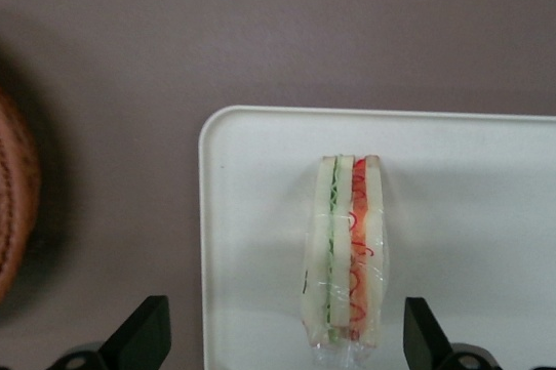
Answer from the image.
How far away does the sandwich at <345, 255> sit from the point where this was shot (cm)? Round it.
Roughly 27 centimetres.
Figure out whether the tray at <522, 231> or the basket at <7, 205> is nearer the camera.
The basket is the nearer one.
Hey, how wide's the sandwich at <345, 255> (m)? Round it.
It's about 0.06 metres across.
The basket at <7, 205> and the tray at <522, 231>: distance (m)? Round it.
Somewhere around 0.40 metres.
